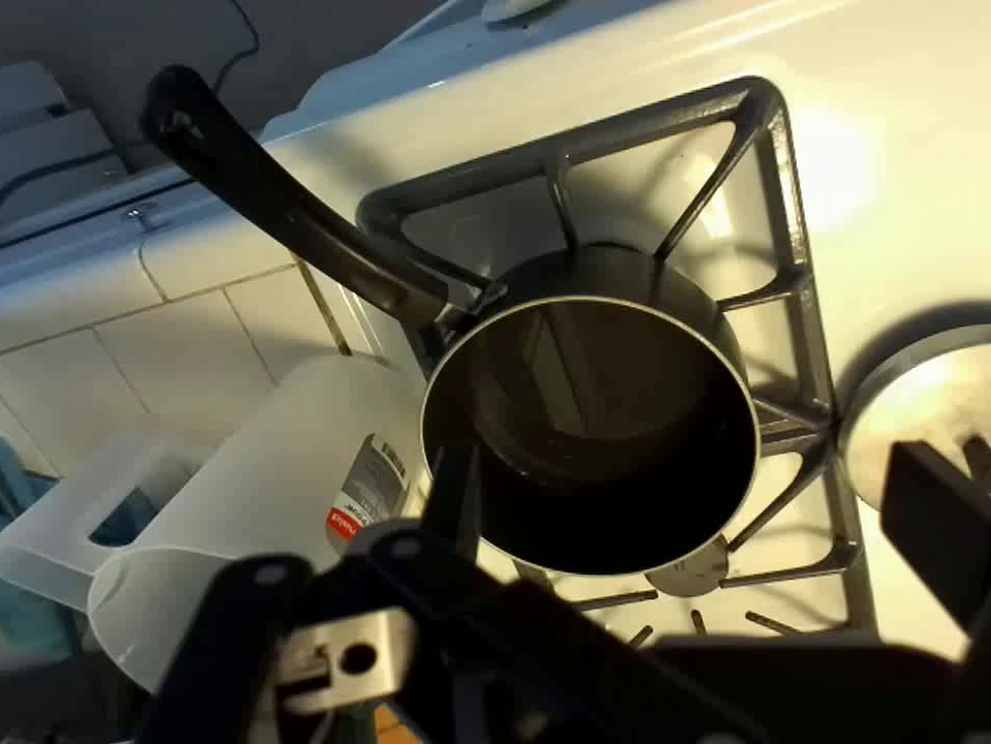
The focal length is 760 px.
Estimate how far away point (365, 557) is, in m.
0.113
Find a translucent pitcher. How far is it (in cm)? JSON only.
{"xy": [240, 496], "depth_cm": 38.5}
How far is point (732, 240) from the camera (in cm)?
46.3
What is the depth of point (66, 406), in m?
0.568
